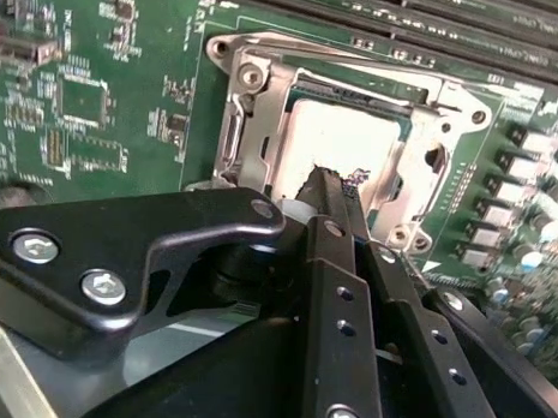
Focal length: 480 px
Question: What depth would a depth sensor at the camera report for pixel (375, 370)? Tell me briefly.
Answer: Somewhere near 2.9 inches.

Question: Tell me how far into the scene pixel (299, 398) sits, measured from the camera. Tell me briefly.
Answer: Around 2.6 inches.

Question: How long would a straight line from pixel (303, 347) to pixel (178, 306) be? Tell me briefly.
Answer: ~1.5 inches

